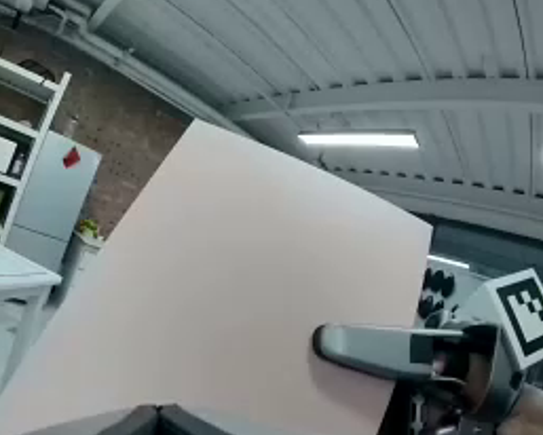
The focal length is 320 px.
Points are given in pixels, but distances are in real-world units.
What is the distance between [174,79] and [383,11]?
262.4 cm

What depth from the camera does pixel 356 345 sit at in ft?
0.682

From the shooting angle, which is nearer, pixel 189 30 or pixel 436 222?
pixel 189 30

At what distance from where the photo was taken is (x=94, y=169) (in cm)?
247.6

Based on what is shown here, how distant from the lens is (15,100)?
2.296 metres

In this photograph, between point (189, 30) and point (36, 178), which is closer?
point (36, 178)

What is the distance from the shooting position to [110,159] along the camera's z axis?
3143 millimetres

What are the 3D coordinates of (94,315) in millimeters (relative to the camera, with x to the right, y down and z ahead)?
(-113, 65, 179)

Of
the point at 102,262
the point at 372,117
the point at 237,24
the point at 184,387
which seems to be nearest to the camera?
the point at 184,387

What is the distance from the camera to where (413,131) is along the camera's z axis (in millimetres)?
2753

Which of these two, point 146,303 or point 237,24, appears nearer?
point 146,303

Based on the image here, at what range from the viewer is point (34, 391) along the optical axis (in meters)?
0.143

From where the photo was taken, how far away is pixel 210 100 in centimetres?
415.0

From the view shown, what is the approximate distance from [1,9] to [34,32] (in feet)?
1.340

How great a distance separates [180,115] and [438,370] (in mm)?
3969

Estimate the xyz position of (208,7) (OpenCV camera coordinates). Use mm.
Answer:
(-410, -1767, 2442)

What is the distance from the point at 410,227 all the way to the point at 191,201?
0.624 feet

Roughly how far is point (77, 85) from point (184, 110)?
1.259 meters

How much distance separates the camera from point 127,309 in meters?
0.188

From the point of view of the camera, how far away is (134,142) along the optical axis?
3.328 meters

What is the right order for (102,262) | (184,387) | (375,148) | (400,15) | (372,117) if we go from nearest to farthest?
(184,387) < (102,262) < (400,15) < (372,117) < (375,148)

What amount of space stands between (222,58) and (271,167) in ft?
10.812

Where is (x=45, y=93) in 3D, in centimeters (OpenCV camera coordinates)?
(-189.3, -118.0, 226.3)
